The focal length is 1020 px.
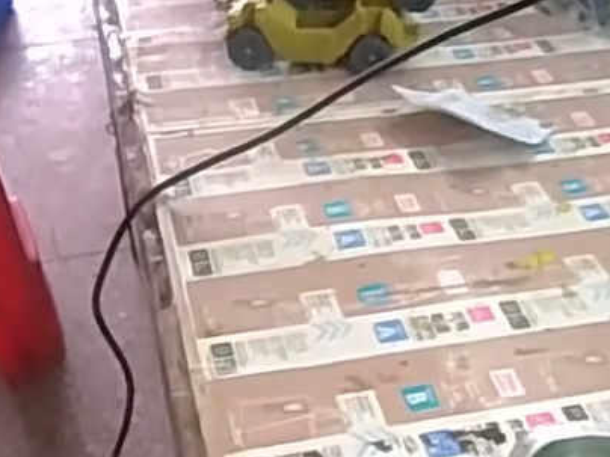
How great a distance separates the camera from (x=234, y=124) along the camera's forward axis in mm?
838

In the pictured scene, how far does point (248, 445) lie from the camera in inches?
22.29

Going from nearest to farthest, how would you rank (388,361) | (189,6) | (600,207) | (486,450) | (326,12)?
(486,450), (388,361), (600,207), (326,12), (189,6)

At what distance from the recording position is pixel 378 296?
664 mm

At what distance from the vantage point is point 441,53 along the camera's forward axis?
0.958m

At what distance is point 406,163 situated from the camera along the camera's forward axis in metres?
0.796

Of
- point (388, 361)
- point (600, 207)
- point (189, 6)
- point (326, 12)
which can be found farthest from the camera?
point (189, 6)

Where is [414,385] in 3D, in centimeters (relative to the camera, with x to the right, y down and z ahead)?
(6.5, 9.3, 60.6)

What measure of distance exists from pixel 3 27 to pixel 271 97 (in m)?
1.808

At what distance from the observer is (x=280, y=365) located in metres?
0.617

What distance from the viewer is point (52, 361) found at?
1569 millimetres

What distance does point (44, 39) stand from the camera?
8.223ft

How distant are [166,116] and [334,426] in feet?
1.206

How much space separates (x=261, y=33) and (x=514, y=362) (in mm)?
418

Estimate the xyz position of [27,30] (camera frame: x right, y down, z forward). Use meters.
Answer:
(-0.694, -0.496, 2.539)

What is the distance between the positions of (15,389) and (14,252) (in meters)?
0.208

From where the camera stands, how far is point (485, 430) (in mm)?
578

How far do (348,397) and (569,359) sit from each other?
0.462 ft

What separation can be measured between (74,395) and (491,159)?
92.9 cm

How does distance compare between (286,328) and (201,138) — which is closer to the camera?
(286,328)

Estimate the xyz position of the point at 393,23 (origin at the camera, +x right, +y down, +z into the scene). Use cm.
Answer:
(8.0, -18.5, 90.5)

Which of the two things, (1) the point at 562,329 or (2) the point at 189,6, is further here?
(2) the point at 189,6

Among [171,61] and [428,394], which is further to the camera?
[171,61]
